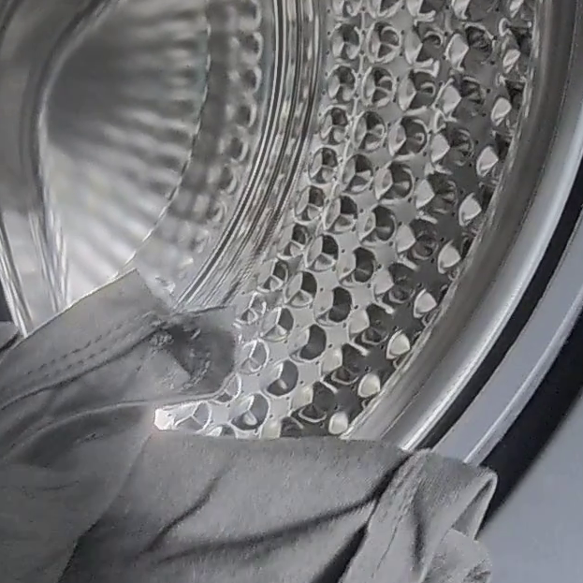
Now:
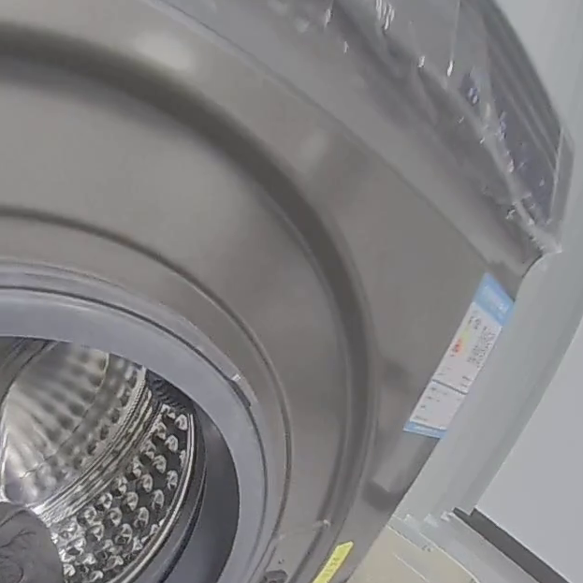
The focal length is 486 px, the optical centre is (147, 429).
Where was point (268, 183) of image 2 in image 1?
out of view
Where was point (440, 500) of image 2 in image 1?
hidden
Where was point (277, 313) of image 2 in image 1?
out of view
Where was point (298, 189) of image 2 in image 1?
out of view
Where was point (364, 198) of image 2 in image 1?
out of view
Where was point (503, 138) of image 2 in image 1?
out of view
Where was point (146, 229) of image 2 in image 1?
out of view
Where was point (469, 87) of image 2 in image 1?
out of view
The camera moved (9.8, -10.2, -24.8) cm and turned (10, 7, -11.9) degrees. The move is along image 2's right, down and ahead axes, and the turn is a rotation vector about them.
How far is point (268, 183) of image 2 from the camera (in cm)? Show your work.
Same point in image 1: out of view, so can't triangulate
Depth by eye ≈ 16.5 cm
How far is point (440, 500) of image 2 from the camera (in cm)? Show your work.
Same point in image 1: hidden, so can't triangulate
Depth by eye ≈ 185.9 cm
